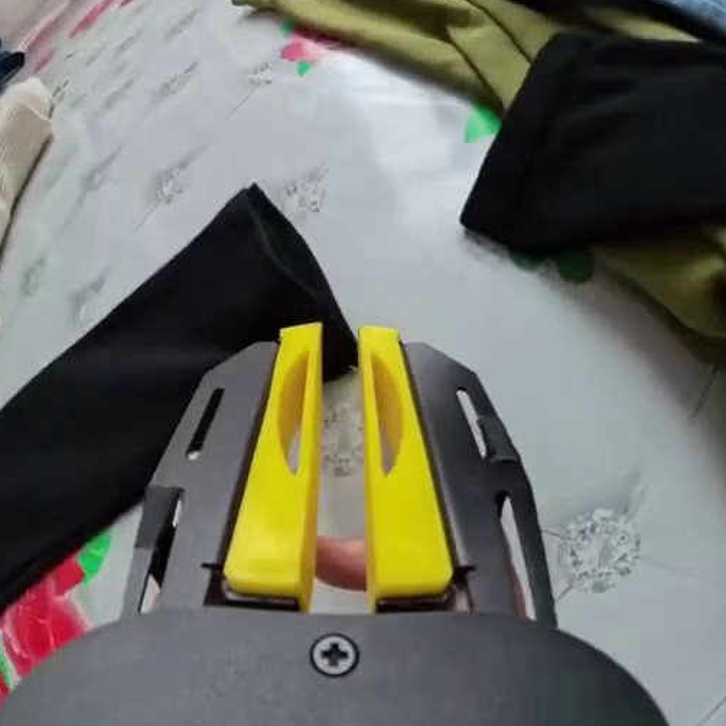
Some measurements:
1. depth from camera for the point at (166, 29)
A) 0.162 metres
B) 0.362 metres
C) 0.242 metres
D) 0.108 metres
B
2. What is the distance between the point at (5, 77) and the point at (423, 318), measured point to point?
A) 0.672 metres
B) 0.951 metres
A
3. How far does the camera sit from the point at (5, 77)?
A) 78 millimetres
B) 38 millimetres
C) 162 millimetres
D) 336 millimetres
D
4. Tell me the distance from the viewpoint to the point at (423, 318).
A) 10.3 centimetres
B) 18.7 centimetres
B
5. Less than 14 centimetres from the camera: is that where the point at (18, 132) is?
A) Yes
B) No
B
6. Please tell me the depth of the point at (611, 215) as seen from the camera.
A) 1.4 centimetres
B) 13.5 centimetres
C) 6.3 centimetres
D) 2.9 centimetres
B
